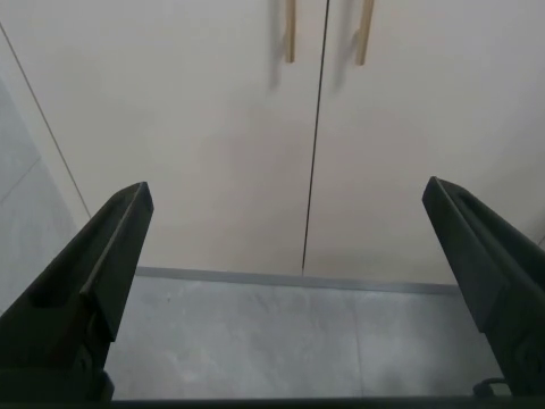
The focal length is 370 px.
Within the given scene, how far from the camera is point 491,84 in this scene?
0.448 metres

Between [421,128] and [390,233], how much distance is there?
0.681ft

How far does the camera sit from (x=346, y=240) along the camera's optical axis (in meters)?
0.660

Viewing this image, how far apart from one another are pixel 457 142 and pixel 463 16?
16.7 cm

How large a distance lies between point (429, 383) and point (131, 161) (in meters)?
0.670

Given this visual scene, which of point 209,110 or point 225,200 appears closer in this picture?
point 209,110

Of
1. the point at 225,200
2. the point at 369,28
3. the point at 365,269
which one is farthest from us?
the point at 365,269

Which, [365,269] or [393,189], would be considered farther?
[365,269]

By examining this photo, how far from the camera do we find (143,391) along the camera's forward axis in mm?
671

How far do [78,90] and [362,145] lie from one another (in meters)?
0.398

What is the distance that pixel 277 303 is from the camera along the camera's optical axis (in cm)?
80.0

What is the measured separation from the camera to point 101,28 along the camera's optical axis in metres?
0.432

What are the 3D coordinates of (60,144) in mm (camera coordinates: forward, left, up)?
(555, 328, 92)

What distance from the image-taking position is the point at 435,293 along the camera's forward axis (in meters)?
0.827

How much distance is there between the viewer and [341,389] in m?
0.685

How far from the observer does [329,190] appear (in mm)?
582

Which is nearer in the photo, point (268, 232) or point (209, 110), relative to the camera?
point (209, 110)

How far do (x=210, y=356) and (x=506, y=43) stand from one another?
0.690 m

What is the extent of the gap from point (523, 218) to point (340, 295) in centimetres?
38.6

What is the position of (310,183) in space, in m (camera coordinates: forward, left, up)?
(0.577, -0.058, 0.032)

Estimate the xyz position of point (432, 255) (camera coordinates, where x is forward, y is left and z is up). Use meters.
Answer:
(0.668, -0.288, -0.092)

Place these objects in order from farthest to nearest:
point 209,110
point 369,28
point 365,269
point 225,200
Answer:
point 365,269, point 225,200, point 209,110, point 369,28

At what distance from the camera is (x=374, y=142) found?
516mm
